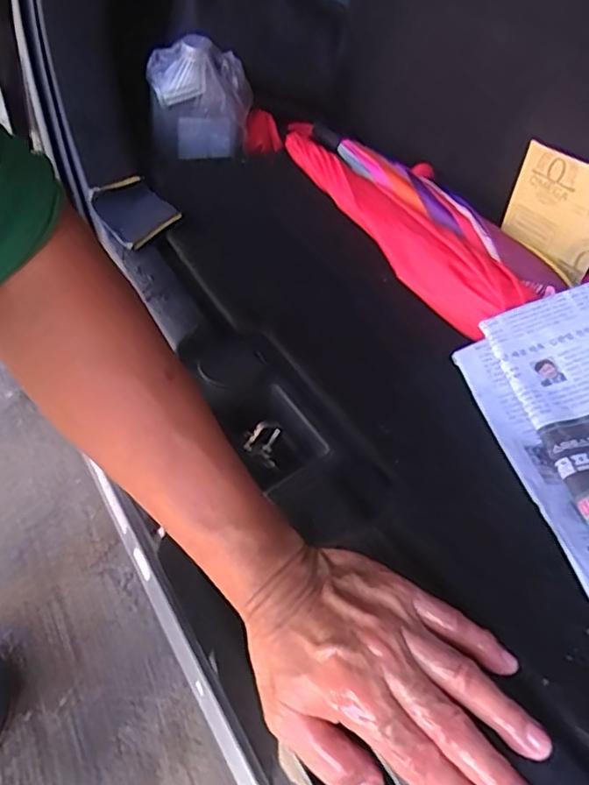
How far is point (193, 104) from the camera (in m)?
0.84
